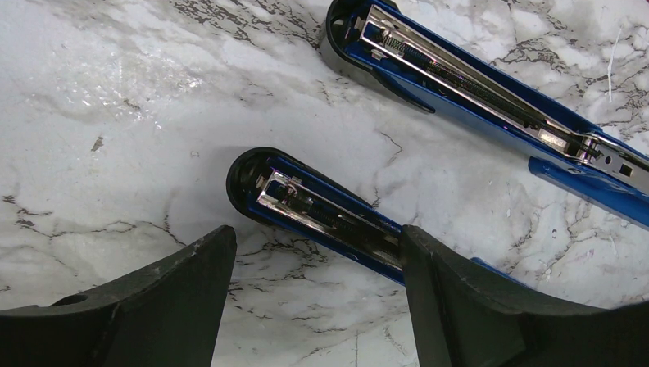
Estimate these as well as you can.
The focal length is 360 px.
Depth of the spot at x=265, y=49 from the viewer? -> 14.7 cm, roughly.
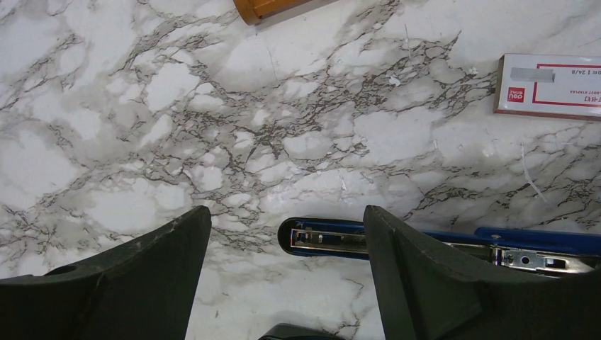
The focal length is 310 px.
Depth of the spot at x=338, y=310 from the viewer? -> 23.7 cm, roughly.
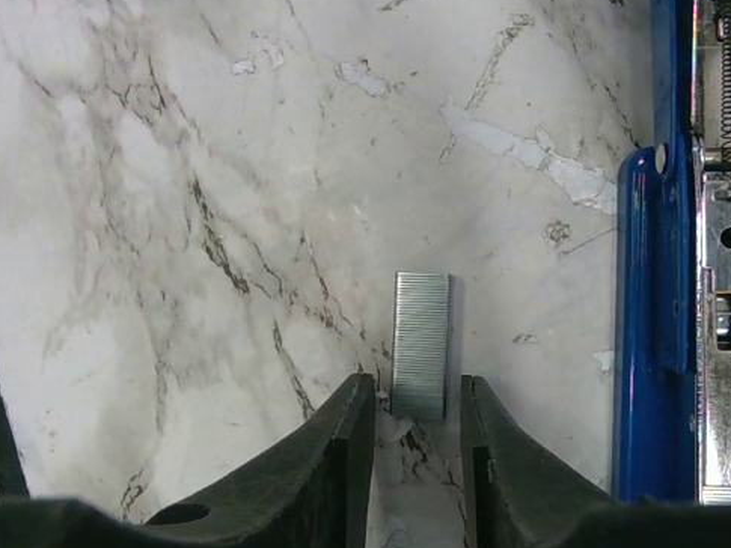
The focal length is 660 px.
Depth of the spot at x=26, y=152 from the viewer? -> 17.8 cm, roughly.
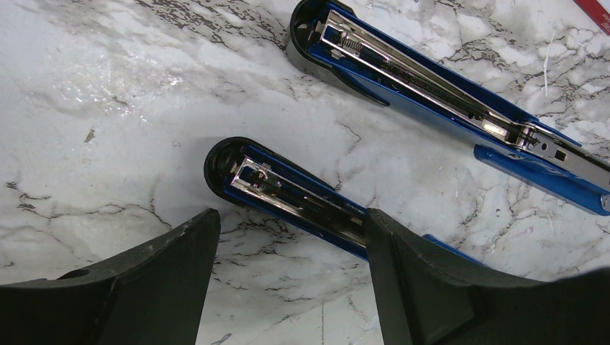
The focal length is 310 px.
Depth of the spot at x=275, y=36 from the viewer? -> 14.8 cm, roughly.
